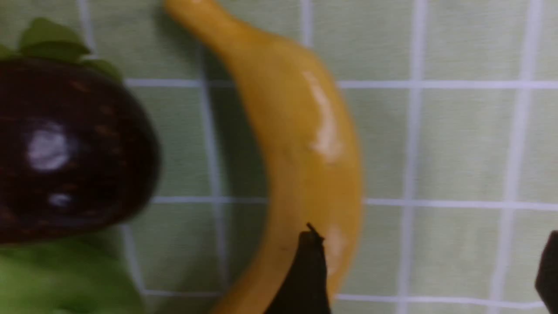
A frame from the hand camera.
depth from camera for the point at (534, 214)
Answer in cm. A rough figure will do. Don't use digits.
Fifteen centimetres.
depth from camera for the point at (56, 146)
Answer in cm. A rough figure will do. Don't use digits.
Ten centimetres.
depth from camera for the point at (302, 155)
Answer in cm. A rough figure will do. Don't use digits.
Twelve centimetres.
depth from camera for the point at (306, 61)
Answer in cm. A rough figure will do. Don't use digits.
Twelve centimetres.
depth from camera for the point at (14, 97)
Answer in cm. A rough figure will do. Don't use digits.
Ten centimetres.
depth from camera for the point at (239, 107)
Answer in cm. A rough figure will do. Don't use digits.
Fifteen centimetres.
